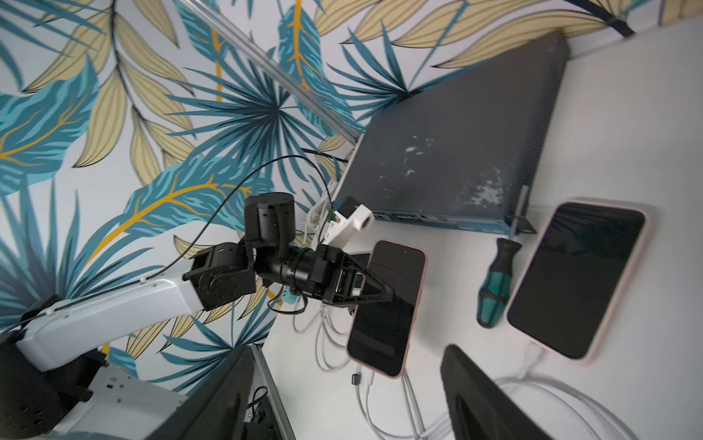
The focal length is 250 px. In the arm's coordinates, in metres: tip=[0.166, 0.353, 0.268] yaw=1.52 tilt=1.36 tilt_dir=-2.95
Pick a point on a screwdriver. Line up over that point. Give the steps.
Screwdriver: pixel (494, 292)
Going straight down, the gripper lands at: (561, 430)
Gap right in the picture: about 0.001 m
Gap up in the picture: about 0.112 m
Picture right, in the arm's axes = (cos(yaw), sin(yaw)) = (cos(1.52), sin(1.52)) = (0.051, 0.999)
Picture up, in the arm's axes = (-sin(yaw), cos(yaw)) = (-0.999, 0.051)
Move = gap right * picture right + gap up * picture up = 0.001 * (0.051, 0.999) + 0.112 * (-0.999, 0.051) = (-0.112, 0.007) m
Target = tip + move = (0.166, 0.353) + (-0.112, 0.007) = (0.054, 0.360) m
Length of the move = sqrt((-0.112)^2 + 0.007^2) = 0.112 m
Already lined up (within 0.02 m)? 0.112 >= 0.02, so no
